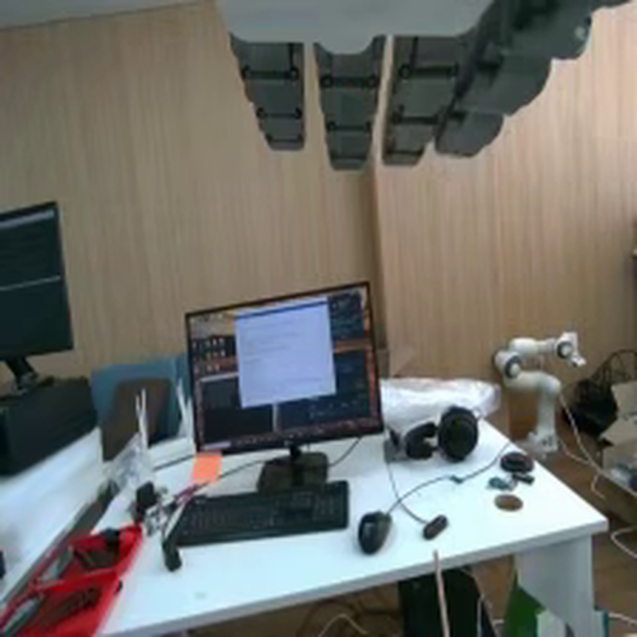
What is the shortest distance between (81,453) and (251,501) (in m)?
0.59

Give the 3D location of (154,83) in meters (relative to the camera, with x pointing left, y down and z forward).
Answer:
(1.100, -1.154, 2.539)

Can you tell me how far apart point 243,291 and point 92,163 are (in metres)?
1.17

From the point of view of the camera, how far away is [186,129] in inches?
100.53

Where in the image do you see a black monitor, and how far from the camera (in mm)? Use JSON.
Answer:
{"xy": [285, 371], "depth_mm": 1083}

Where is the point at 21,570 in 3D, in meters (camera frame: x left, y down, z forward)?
(0.702, 0.445, 0.903)

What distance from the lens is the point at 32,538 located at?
0.97 m

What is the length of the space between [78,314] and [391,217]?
209.6 cm

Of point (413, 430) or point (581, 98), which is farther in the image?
point (581, 98)

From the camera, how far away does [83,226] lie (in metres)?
2.54

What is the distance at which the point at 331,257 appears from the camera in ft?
8.67

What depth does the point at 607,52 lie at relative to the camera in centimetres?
263.9

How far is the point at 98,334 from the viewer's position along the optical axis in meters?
2.55

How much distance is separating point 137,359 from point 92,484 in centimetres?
145.5

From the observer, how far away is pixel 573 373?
2689 millimetres

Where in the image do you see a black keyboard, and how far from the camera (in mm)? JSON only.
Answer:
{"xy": [263, 516], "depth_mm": 928}

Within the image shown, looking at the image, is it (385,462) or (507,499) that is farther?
(385,462)

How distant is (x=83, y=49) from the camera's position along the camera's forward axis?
2.52 m

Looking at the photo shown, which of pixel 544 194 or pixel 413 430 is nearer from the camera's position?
pixel 413 430

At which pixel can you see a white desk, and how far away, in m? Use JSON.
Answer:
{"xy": [285, 575], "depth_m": 0.767}
